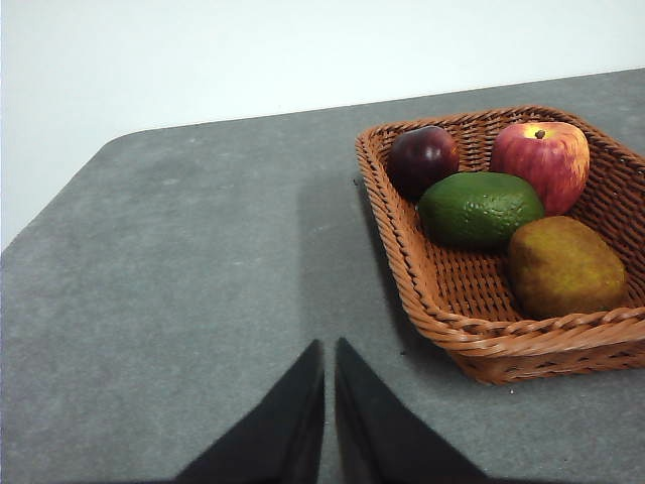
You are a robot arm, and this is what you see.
the green fruit located at 474,209 max extent: 8.4 cm
the green fruit located at 474,209 camera depth: 30.6 cm
width of the green fruit located at 474,209 in scene: 5.5 cm
